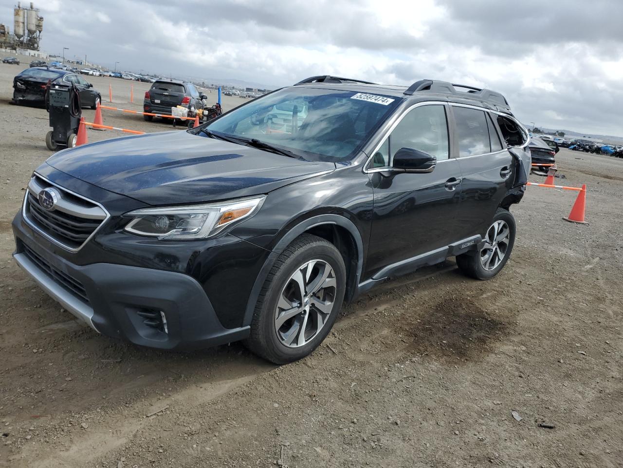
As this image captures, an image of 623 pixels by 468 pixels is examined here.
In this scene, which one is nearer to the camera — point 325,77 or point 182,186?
point 182,186

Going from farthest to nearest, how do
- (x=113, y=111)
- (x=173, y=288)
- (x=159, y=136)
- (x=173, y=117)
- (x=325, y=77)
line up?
(x=113, y=111) → (x=173, y=117) → (x=325, y=77) → (x=159, y=136) → (x=173, y=288)

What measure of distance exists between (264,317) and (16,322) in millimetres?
1822

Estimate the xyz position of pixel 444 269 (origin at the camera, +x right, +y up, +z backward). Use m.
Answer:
(1.54, -0.41, -6.01)

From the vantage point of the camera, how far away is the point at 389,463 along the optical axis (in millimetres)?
2707

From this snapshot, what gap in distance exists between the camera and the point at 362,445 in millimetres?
2826

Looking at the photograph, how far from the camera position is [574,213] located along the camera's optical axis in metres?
10.1

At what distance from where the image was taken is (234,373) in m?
3.34

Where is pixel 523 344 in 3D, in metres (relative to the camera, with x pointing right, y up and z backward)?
(1.77, -0.92, -4.30)

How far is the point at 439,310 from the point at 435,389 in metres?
1.41

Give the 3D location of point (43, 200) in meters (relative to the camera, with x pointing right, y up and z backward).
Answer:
(-1.62, 0.20, -3.11)

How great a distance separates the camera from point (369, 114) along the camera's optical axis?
401 centimetres

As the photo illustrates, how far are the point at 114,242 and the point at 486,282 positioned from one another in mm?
4268

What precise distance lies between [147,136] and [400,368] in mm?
2677

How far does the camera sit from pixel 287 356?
341 centimetres

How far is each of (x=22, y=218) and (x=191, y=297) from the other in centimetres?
145

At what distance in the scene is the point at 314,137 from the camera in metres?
3.92

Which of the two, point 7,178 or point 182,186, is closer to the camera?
point 182,186

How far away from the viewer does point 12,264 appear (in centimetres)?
451

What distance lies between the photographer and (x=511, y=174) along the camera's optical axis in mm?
5398

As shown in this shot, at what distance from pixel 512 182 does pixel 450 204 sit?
1.37 meters

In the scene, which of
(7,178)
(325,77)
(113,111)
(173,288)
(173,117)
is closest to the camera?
(173,288)
